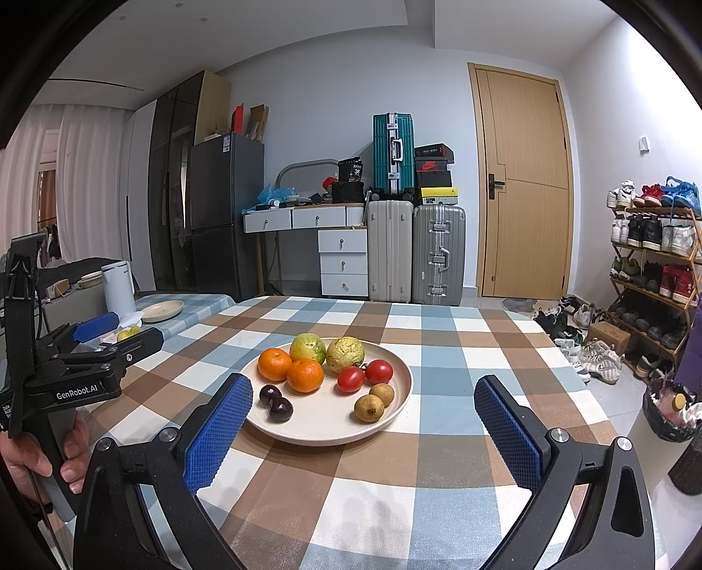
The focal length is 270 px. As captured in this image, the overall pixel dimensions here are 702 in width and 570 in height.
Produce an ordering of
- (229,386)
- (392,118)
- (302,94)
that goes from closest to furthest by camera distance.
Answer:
(229,386) → (392,118) → (302,94)

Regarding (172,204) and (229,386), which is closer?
(229,386)

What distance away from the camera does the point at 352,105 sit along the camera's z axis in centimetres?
203.1

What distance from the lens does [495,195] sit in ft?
6.829

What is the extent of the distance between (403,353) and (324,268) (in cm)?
168.5

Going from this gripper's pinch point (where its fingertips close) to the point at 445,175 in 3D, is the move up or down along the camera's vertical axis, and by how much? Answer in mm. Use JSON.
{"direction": "up", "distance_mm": 985}

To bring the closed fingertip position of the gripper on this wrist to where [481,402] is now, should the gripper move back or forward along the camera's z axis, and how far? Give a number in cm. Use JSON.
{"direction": "back", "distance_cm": 3.0}

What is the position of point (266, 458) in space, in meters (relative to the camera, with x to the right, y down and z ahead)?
(-0.088, 0.141, 0.204)

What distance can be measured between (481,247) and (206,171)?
8.509 feet

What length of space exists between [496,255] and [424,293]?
3.115 feet

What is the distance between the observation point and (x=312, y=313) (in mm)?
573

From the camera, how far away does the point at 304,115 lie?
213.0cm

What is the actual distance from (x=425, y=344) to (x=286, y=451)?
0.282 meters

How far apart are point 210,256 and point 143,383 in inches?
88.18

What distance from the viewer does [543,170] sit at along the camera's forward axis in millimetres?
1902

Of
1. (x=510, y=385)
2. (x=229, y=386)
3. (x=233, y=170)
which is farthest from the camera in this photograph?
(x=233, y=170)

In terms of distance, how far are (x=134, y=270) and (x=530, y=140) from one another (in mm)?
4738

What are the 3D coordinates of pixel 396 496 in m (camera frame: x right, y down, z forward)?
(0.026, 0.151, 0.171)

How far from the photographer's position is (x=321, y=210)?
1.872 m

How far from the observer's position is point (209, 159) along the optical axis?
1.867 m

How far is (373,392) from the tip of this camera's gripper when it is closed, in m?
0.144

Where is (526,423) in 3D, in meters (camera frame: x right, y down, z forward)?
(0.053, 0.039, 0.070)

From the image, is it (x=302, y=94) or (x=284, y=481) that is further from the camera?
(x=302, y=94)

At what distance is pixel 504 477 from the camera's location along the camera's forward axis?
0.173m

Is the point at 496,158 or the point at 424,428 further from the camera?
the point at 496,158

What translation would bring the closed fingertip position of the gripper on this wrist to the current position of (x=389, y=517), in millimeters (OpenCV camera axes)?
(18, 121, 22)

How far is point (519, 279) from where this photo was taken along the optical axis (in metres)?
2.272
